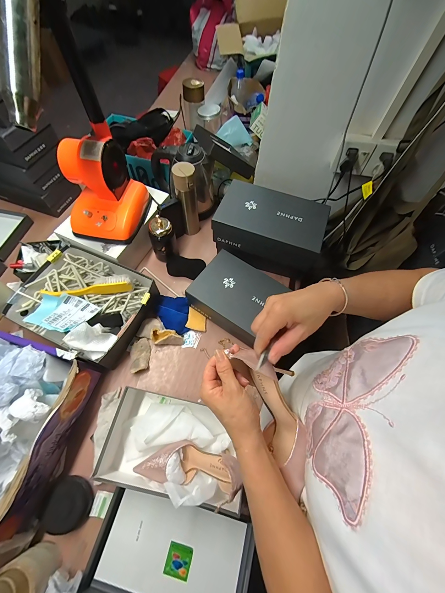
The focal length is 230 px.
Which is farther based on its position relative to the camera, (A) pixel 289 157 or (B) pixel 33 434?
(A) pixel 289 157

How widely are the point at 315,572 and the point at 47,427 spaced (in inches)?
19.38

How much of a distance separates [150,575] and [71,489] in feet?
0.767

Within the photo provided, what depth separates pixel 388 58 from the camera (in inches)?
20.30

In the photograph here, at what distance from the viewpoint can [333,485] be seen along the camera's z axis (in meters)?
0.214

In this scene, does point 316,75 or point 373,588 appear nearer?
point 373,588

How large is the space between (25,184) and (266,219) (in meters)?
0.773

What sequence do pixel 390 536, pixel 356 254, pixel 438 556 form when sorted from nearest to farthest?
pixel 438 556, pixel 390 536, pixel 356 254

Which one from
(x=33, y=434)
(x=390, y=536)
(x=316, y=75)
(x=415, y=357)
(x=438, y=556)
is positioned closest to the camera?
(x=438, y=556)

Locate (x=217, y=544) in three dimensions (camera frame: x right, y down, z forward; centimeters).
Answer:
(-1.1, 54.6, 51.2)

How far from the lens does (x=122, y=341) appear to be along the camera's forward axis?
0.645 metres

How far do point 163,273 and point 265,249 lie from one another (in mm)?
337

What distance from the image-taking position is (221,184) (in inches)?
35.07

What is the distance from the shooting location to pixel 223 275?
65.0 centimetres

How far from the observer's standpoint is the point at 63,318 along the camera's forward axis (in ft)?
1.937

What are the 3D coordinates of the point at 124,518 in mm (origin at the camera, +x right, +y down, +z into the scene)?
(-211, 479, 503)

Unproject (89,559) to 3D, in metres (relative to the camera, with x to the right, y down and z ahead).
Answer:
(-0.266, 0.527, 0.466)

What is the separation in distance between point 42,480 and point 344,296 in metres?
0.696

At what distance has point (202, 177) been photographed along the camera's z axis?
2.485ft

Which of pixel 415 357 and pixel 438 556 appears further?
pixel 415 357

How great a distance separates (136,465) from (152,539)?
0.147 metres

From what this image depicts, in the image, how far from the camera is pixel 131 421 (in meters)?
0.559

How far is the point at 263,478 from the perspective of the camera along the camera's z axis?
0.285 meters
